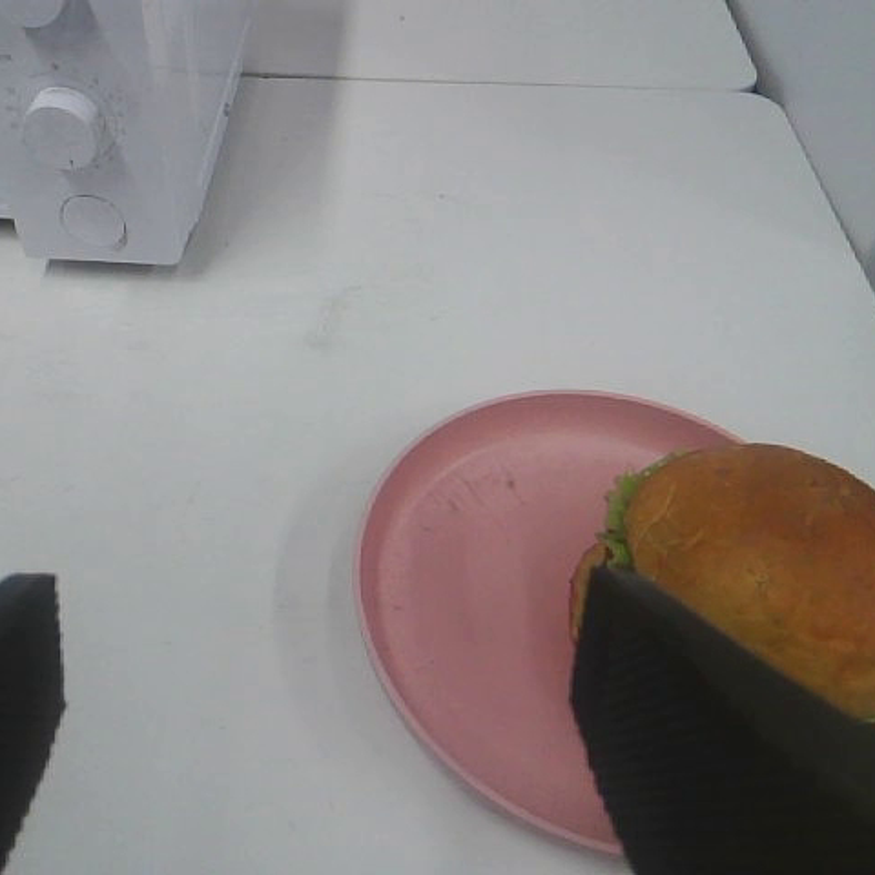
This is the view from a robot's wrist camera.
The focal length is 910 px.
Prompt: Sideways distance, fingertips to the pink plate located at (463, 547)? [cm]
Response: 7.2 cm to the right

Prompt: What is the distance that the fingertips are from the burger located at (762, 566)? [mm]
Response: 227 mm

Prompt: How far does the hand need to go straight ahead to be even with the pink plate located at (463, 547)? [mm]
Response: 261 mm

